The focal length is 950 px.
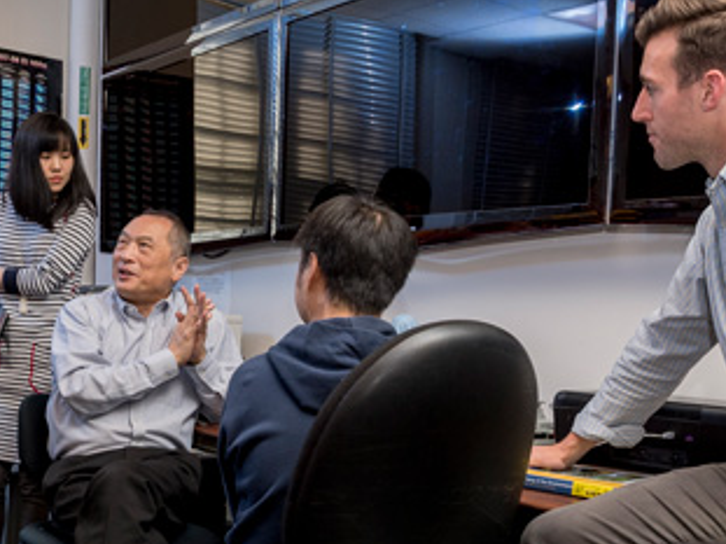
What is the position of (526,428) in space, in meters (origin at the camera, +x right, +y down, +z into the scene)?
(0.23, 0.23, 1.37)

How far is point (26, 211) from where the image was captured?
9.36 feet

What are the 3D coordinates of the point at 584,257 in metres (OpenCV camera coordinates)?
(0.49, -0.02, 2.24)

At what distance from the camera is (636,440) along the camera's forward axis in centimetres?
175

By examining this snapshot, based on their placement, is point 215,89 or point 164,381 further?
point 215,89

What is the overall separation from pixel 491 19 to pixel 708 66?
94 cm

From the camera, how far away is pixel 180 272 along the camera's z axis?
94.8 inches

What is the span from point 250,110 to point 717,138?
177 centimetres

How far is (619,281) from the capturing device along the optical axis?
2.17 m

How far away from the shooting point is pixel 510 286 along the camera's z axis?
238 centimetres

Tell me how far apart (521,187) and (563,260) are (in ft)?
0.63

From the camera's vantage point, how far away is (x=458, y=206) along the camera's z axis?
7.89 feet

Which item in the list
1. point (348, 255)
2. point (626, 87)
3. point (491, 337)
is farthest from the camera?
point (626, 87)

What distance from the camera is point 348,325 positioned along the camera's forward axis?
151 centimetres

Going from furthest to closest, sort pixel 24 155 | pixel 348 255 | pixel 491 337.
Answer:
1. pixel 24 155
2. pixel 348 255
3. pixel 491 337

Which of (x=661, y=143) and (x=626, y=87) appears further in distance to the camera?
(x=626, y=87)

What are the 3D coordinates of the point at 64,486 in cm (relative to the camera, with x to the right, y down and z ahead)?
(-67, 48, 205)

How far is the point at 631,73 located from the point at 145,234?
1146mm

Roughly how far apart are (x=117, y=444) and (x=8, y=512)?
89 cm

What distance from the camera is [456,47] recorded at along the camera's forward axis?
2.44m

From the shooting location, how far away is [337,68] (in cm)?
276

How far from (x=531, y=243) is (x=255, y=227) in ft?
3.15

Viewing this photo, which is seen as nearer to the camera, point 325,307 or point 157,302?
point 325,307
